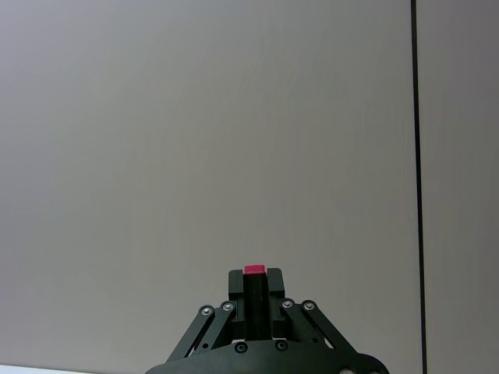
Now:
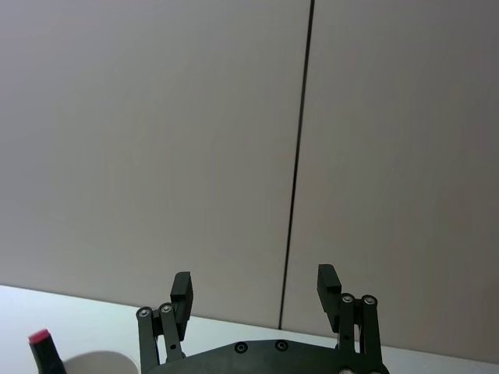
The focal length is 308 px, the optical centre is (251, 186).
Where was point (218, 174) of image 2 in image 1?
[298, 220]
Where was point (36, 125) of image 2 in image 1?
[95, 191]
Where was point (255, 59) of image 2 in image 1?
[326, 83]
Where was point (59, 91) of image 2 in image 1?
[116, 152]
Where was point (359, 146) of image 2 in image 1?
[471, 163]
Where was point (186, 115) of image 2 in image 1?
[253, 158]
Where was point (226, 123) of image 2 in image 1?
[300, 160]
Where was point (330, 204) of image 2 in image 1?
[442, 239]
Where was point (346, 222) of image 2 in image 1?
[468, 259]
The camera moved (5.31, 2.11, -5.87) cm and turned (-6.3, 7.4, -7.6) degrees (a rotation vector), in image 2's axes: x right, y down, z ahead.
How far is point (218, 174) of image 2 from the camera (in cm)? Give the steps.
Match in image 1: (298, 220)
Lens distortion: small
Without the rotation = (298, 220) rotated by (6.3, -7.4, 7.6) degrees = (255, 189)
Shift in x = 255 - 218 = 37 px
Pixels from centre = 255 - 251 = 4 px
Depth = (focal length * move right - pixels from centre * move ahead) / shift = (308 * 5.31 - 4 * (-5.87)) / 37 = (1635.48 - (-23.48)) / 37 = 1658.96 / 37 = 44.8 cm
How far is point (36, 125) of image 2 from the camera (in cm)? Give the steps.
Match in image 1: (95, 191)
Lens distortion: small
Without the rotation = (95, 191) rotated by (6.3, -7.4, 7.6) degrees = (43, 131)
Shift in x = 43 - 36 = 7 px, too small to triangulate
Depth by eye ≈ 46.9 cm
